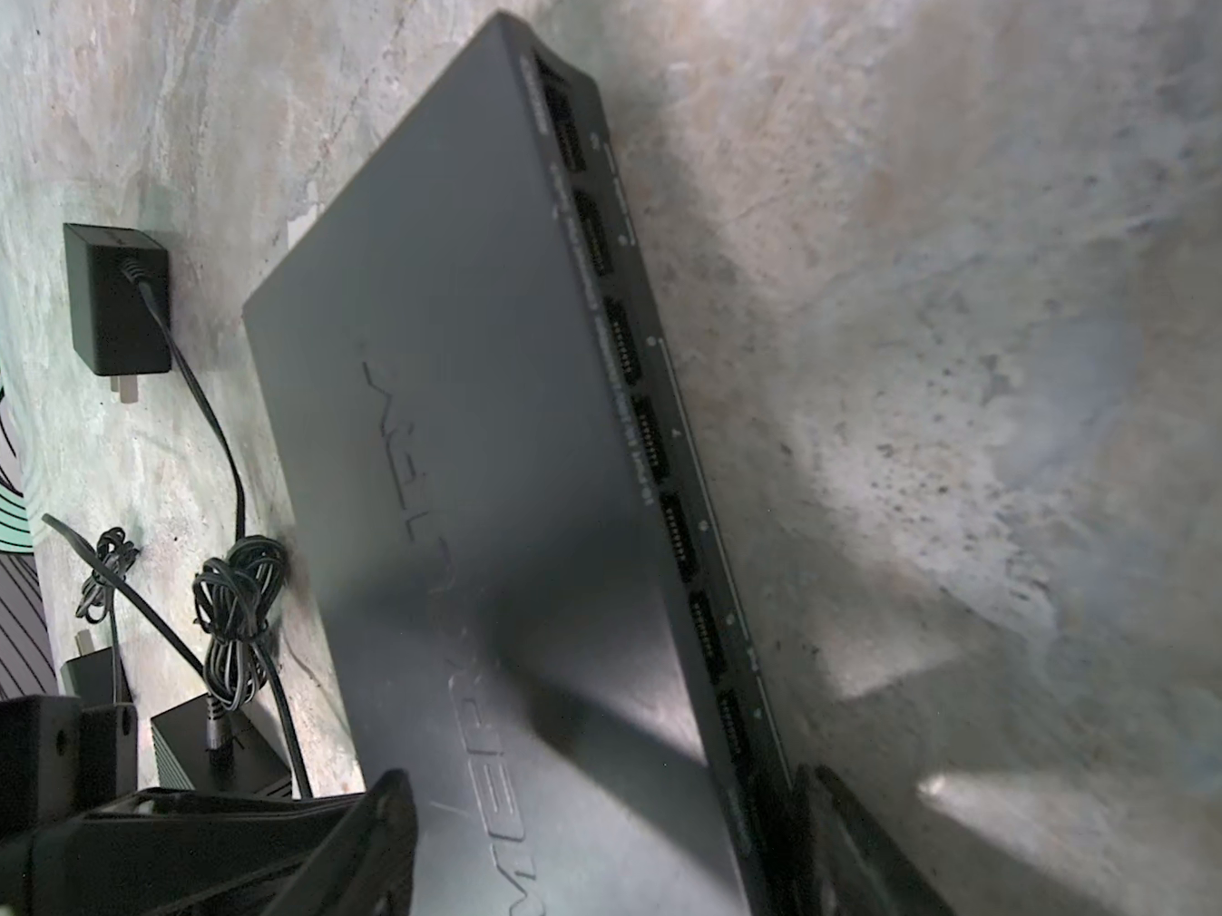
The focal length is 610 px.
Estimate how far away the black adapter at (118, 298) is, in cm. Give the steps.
Real size ≈ 3.7 cm
Edge pixels: (69, 301), (169, 295)
Apparent size = √((169 - 69)² + (301 - 295)²) = 100 px
Distance from the camera = focal length · real size / apparent size = 610 · 3.7 / 100 = 22.6 cm
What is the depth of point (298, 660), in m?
0.22
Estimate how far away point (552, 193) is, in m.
0.08
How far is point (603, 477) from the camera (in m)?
0.09
